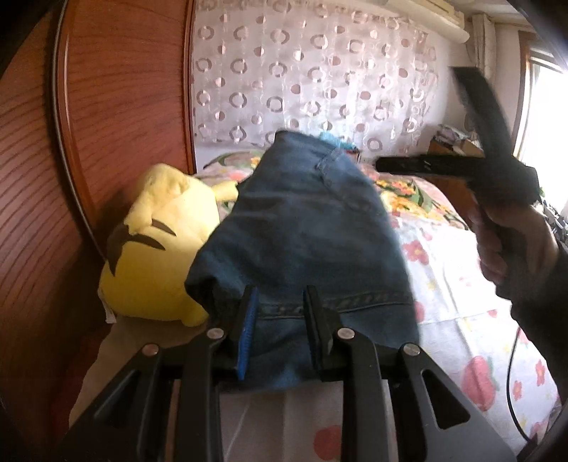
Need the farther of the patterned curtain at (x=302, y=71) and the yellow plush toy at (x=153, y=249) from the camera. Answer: patterned curtain
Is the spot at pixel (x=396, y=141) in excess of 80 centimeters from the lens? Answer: Yes
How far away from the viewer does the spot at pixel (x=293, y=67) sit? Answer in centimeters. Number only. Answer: 138.0
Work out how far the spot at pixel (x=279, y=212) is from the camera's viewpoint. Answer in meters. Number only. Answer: 0.180
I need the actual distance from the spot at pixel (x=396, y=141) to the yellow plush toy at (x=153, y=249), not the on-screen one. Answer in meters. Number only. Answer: 2.108
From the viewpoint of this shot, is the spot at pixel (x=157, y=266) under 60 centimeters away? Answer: Yes
